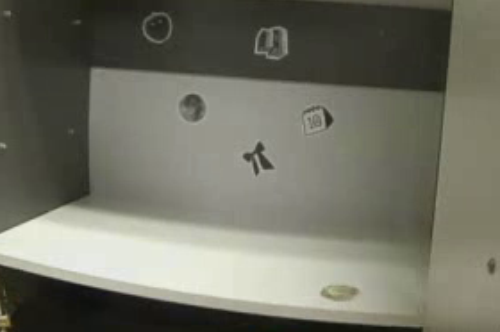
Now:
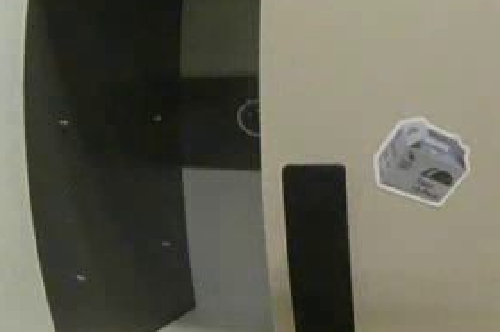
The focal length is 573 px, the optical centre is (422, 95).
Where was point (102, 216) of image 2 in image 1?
[25, 100]
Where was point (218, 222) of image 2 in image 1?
[117, 115]
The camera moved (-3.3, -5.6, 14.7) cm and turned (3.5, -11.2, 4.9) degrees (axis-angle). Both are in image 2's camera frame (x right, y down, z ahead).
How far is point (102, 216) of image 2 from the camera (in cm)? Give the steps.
Match in image 1: (25, 100)
Lens distortion: too large to triangulate
Estimated depth: about 48.2 cm
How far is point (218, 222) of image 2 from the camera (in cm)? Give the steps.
Match in image 1: (117, 115)
Lens distortion: too large to triangulate
Estimated depth: about 64.8 cm
